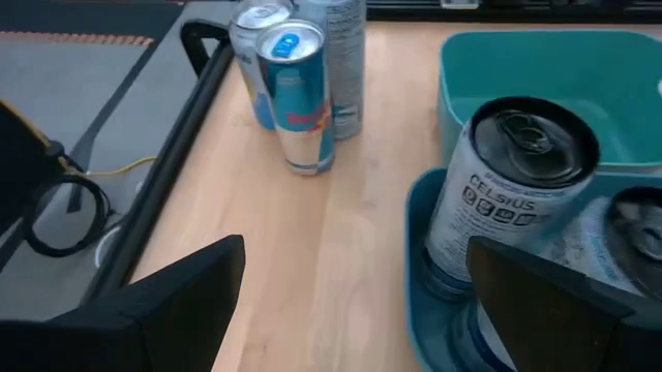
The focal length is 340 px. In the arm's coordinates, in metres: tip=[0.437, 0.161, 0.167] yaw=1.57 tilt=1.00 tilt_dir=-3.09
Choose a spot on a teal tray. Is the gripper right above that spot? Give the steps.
Teal tray: pixel (430, 313)
Where the gripper would land: (368, 354)
Gap right in the image ≈ 0.049 m
Gap up in the image ≈ 0.027 m
Image right, in the arm's axes = (cos(yaw), sin(yaw)) = (cos(1.57), sin(1.57)) = (0.001, 1.000)
Image up, in the arm's axes = (-sin(yaw), cos(yaw)) = (-1.000, 0.001)
Move = gap right · image right + gap up · image up = 0.049 · (0.001, 1.000) + 0.027 · (-1.000, 0.001) = (-0.027, 0.049) m
Goal = tip + move = (0.437, 0.161) + (-0.027, 0.049) = (0.410, 0.210) m
Length of the move = √((-0.027)² + 0.049²) = 0.056 m
Lined up (within 0.02 m)? 0.056 ≥ 0.02, so no
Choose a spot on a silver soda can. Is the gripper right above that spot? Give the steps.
Silver soda can: pixel (524, 159)
Where the gripper would land: (368, 354)
Gap right in the image ≈ 0.070 m
Gap up in the image ≈ 0.044 m
Image right, in the arm's axes = (cos(yaw), sin(yaw)) = (cos(1.57), sin(1.57)) = (0.001, 1.000)
Image up, in the arm's axes = (-sin(yaw), cos(yaw)) = (-1.000, 0.001)
Move = gap right · image right + gap up · image up = 0.070 · (0.001, 1.000) + 0.044 · (-1.000, 0.001) = (-0.044, 0.070) m
Goal = tip + move = (0.437, 0.161) + (-0.044, 0.070) = (0.393, 0.231) m
Length of the move = √((-0.044)² + 0.070²) = 0.083 m
Lined up (within 0.02 m)? 0.083 ≥ 0.02, so no
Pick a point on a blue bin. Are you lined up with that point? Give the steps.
Blue bin: pixel (587, 68)
Where the gripper would land: (368, 354)
Gap right in the image ≈ 0.245 m
Gap up in the image ≈ 0.257 m
Image right, in the arm's axes = (cos(yaw), sin(yaw)) = (cos(1.57), sin(1.57)) = (0.001, 1.000)
Image up, in the arm's axes = (-sin(yaw), cos(yaw)) = (-1.000, 0.001)
Move = gap right · image right + gap up · image up = 0.245 · (0.001, 1.000) + 0.257 · (-1.000, 0.001) = (-0.257, 0.245) m
Goal = tip + move = (0.437, 0.161) + (-0.257, 0.245) = (0.180, 0.406) m
Length of the move = √((-0.257)² + 0.245²) = 0.355 m
Lined up (within 0.02 m)? 0.355 ≥ 0.02, so no
